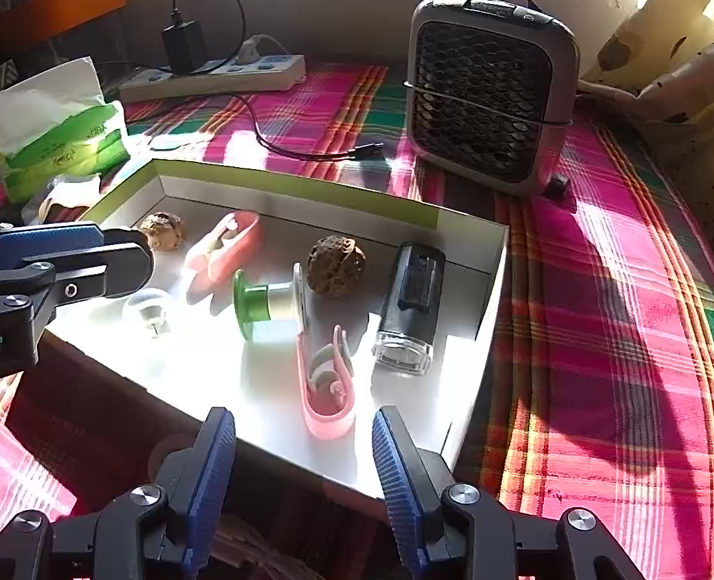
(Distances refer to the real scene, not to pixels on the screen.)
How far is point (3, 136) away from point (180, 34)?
0.831 feet

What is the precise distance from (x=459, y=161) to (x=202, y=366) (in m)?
0.214

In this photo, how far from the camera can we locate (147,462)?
0.148 meters

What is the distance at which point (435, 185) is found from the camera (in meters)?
0.281

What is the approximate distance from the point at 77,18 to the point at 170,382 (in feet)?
2.022

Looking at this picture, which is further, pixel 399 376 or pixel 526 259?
pixel 526 259

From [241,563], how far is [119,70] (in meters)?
0.764

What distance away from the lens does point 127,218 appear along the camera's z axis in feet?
0.810

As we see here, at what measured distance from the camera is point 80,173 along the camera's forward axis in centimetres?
29.8

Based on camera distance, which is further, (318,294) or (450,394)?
(318,294)

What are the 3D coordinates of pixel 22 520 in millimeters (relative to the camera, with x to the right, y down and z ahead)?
(-65, 46, 50)

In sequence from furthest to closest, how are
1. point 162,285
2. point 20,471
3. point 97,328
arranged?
point 162,285 → point 97,328 → point 20,471

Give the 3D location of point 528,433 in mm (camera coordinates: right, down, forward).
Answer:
(78, 61, 162)

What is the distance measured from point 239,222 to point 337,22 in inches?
17.79

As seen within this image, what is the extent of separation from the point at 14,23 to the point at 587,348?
2.608 feet

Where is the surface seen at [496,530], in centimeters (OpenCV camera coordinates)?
(2.9, 4.6, 6.6)

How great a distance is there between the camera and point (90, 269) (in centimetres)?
11.8

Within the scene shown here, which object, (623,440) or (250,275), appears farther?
(250,275)

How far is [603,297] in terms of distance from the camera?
0.709 ft

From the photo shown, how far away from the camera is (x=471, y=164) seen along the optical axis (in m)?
0.268

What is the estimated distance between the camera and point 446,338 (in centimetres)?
19.2

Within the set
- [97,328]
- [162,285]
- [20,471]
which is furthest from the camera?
[162,285]

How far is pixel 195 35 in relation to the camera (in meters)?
0.420
